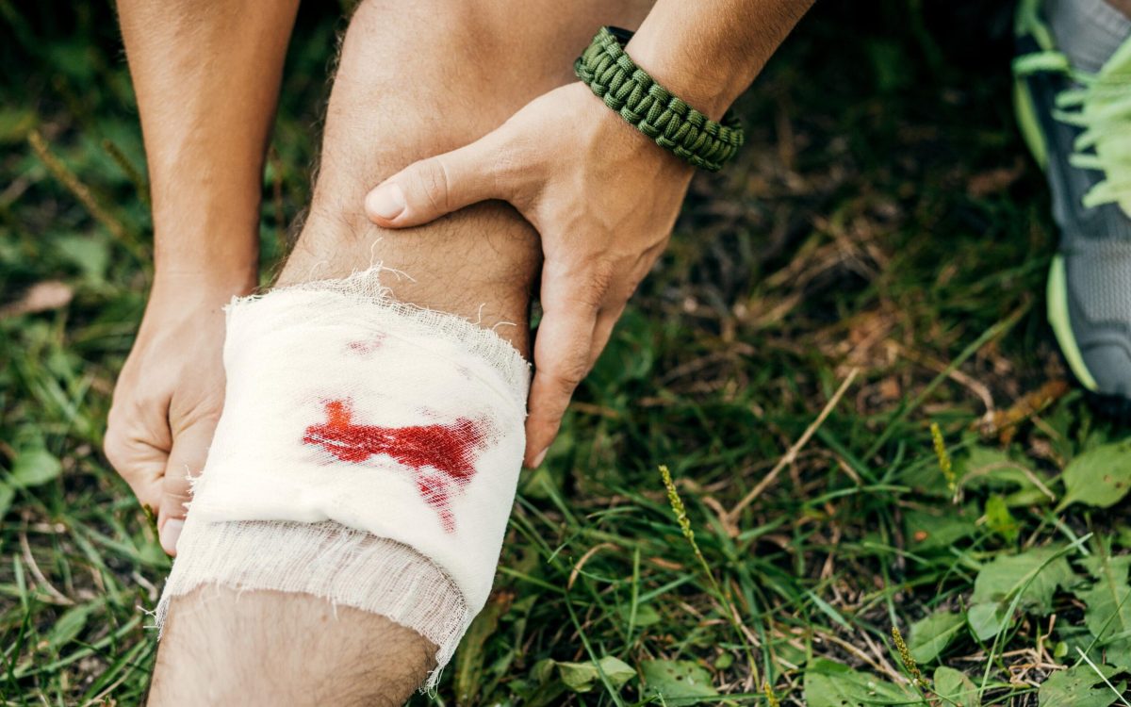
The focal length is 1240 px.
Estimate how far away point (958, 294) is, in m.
0.668
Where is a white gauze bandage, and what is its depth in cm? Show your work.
Position in the image: (357, 457)
Opposite edges: (330, 600), (374, 273)
Size in pixels = √((374 − 330)² + (600 − 273)²) = 330 px
True size ≈ 11.8 cm
Depth = focal length × true size / size in pixels = 1240 × 11.8 / 330 = 44.3 cm
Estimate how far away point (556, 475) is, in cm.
60.6
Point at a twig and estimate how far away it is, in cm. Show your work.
Position in the image: (787, 456)
Opposite edges: (726, 526), (858, 368)
Size in pixels = √((858 − 726)² + (526 − 368)²) = 206 px
True size ≈ 9.8 cm
Depth = focal length × true size / size in pixels = 1240 × 9.8 / 206 = 59.0 cm
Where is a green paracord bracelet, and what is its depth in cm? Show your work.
Position in the image: (655, 104)
Opposite edges: (584, 50), (729, 158)
Size in pixels = √((729 − 584)² + (158 − 50)²) = 181 px
True size ≈ 7.3 cm
Depth = focal length × true size / size in pixels = 1240 × 7.3 / 181 = 50.0 cm
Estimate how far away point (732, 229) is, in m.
0.740
